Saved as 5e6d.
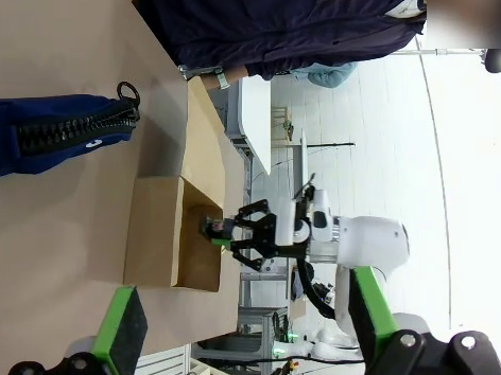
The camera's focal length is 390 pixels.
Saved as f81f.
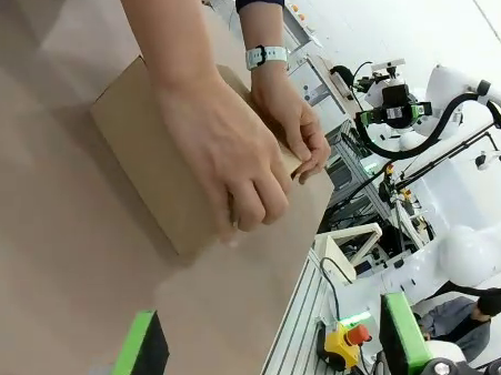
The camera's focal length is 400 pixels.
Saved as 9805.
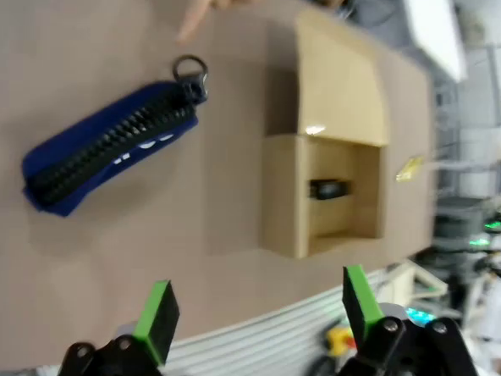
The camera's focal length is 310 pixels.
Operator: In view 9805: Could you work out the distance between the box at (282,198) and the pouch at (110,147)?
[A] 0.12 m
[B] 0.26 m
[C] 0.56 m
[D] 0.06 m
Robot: B
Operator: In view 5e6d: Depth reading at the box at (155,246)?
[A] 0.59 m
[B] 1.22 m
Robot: A
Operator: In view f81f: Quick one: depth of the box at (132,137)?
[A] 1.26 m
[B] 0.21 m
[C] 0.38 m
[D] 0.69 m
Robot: C
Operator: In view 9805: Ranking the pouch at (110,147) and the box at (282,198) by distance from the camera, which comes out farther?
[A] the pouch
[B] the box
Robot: B
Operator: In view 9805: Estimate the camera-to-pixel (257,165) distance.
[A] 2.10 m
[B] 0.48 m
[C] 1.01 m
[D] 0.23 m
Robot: B
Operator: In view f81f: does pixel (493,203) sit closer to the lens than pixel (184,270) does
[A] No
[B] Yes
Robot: A
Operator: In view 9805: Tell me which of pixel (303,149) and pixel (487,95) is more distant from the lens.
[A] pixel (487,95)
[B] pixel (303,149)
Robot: A
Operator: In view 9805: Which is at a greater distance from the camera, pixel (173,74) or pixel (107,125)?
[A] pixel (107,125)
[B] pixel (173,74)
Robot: B
